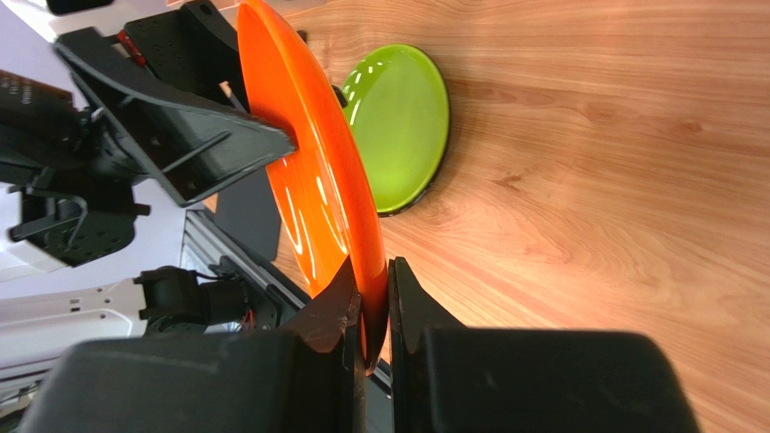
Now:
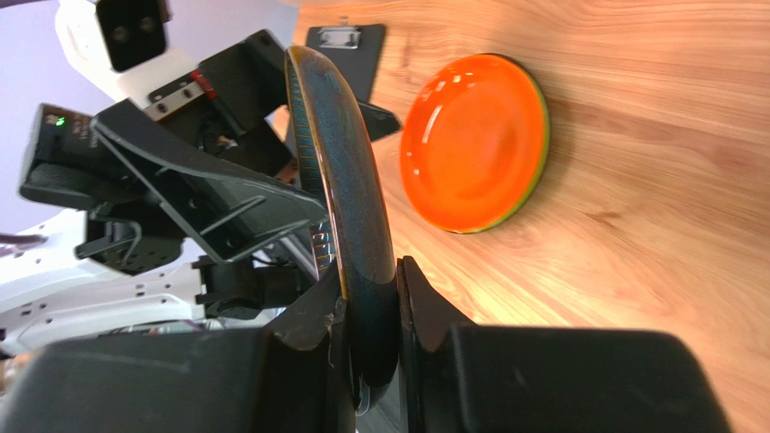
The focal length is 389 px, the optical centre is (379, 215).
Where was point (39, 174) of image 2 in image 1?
moved
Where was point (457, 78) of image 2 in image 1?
[370, 69]
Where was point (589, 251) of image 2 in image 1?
[499, 215]
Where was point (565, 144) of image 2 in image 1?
[467, 119]
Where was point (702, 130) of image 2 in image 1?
[575, 90]
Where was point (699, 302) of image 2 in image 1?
[591, 245]
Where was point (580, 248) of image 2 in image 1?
[491, 213]
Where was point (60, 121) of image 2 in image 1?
moved
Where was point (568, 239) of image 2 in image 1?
[480, 207]
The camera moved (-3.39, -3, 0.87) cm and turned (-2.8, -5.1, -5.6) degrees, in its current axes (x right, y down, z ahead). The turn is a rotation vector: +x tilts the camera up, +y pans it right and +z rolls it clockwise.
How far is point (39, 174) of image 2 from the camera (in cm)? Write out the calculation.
Match in image 1: it moved, so can't triangulate
Depth ≈ 23.9 cm
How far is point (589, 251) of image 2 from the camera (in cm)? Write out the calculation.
Match in image 1: (499, 215)
Lens distortion: small
Corrected for the turn = (499, 215) rotated by (2.8, 5.1, 5.6) degrees = (538, 210)
Parallax in x = 538 − 589 = -51 px
Pixels from centre = 538 − 379 = 159 px
Depth = (focal length × move right − pixels from centre × move ahead) ÷ parallax = (389 × (-3.39) − 159 × 0.87) ÷ (-51) = (-1318.71 − 138.33) ÷ (-51) = -1457.04 ÷ (-51) = 28.6 cm
